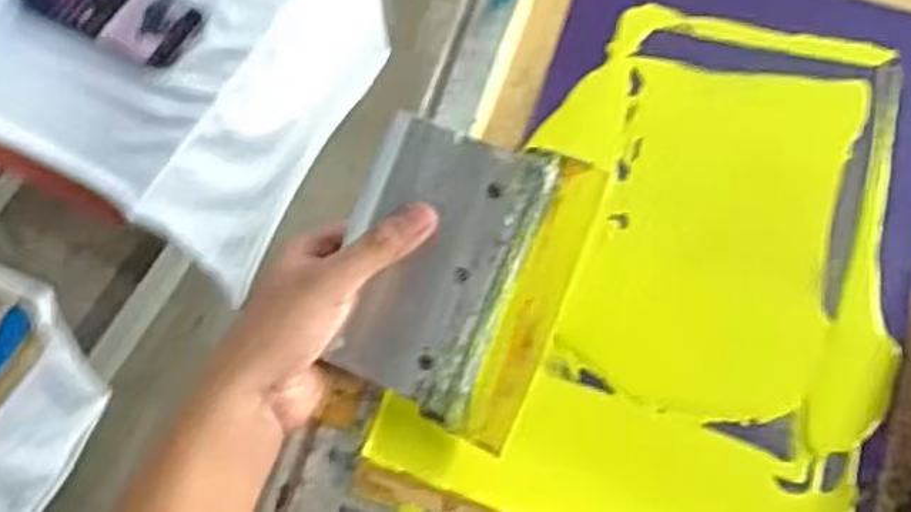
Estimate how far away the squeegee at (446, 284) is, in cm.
48.2
